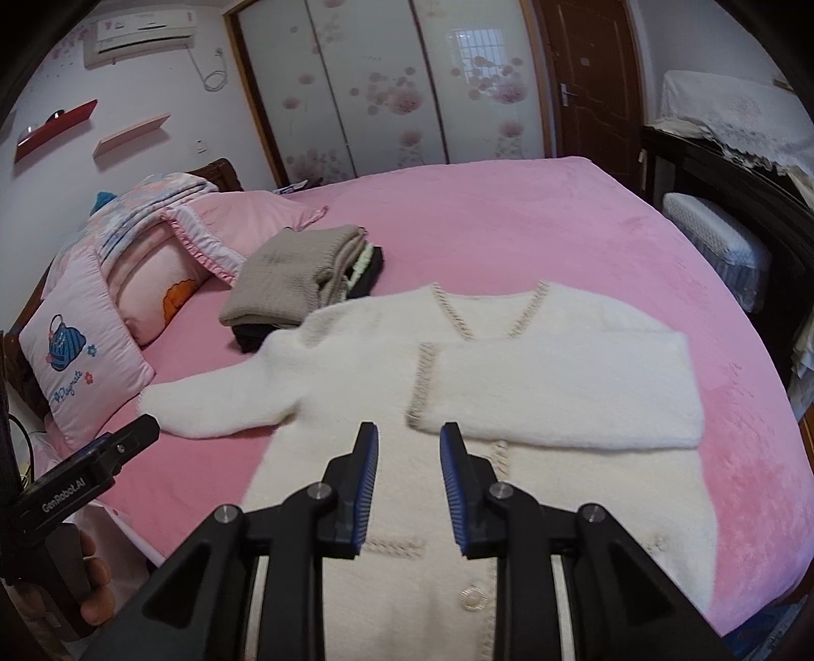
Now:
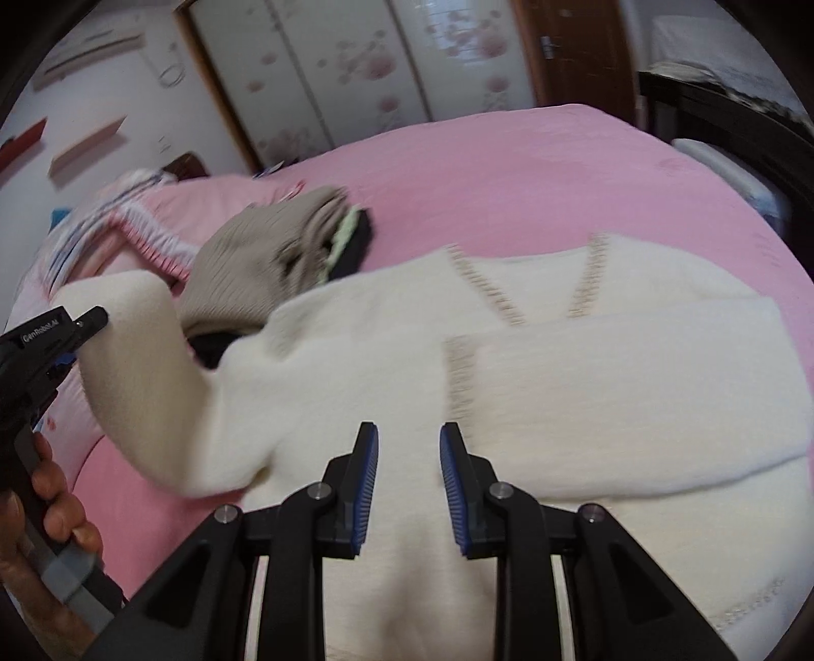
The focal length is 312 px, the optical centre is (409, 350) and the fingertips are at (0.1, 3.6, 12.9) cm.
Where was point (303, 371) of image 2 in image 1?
[324, 355]
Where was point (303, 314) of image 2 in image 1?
[329, 319]
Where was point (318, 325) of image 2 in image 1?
[337, 327]
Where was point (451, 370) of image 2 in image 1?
[420, 362]
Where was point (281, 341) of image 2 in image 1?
[312, 335]
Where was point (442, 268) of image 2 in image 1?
[427, 299]
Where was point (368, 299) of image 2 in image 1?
[374, 313]
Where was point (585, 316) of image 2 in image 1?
[517, 337]
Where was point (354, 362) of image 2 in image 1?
[360, 352]
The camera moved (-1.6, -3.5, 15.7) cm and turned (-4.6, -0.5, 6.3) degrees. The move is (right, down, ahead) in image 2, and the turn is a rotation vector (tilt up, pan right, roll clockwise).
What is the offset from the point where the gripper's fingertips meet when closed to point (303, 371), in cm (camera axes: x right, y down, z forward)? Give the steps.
Match in image 1: (324, 355)
Lens distortion: small
Corrected for the turn = (324, 355) rotated by (4.6, 0.5, -6.3) degrees = (327, 339)
Parallax in y = 339 - 371 = -32 px
Pixels from centre = 339 - 350 = -11 px
Depth = (focal length * move down - pixels from centre * move ahead) / parallax = (312 * (-3.5) - (-11) * 15.7) / (-32) = (-1092 - (-172.7)) / (-32) = -919.3 / (-32) = 28.7 cm
Right of the camera ~ -10.2 cm
Down from the camera ~ 2.0 cm
From the fingertips = (right, down, depth) - fingertips = (-10.2, 2.0, 28.7) - (0.1, 3.6, 12.9) = (-10.3, -1.6, 15.8) cm
Between the fingers? no
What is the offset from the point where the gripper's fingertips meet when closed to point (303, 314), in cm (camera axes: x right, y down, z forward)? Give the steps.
Match in image 1: (329, 319)
Lens distortion: small
Corrected for the turn = (329, 319) rotated by (4.6, 0.5, -6.3) degrees = (327, 303)
Parallax in x = 327 - 303 = 24 px
Pixels from centre = 327 - 409 = -82 px
Depth = (focal length * move right - pixels from centre * move ahead) / parallax = (312 * (-1.6) - (-82) * 15.7) / 24 = (-499.2 - (-1287.4)) / 24 = 788.2 / 24 = 32.8 cm
Right of the camera ~ -11.6 cm
Down from the camera ~ -3.9 cm
From the fingertips = (right, down, depth) - fingertips = (-11.6, -3.9, 32.8) - (0.1, 3.6, 12.9) = (-11.7, -7.5, 19.9) cm
Between the fingers? no
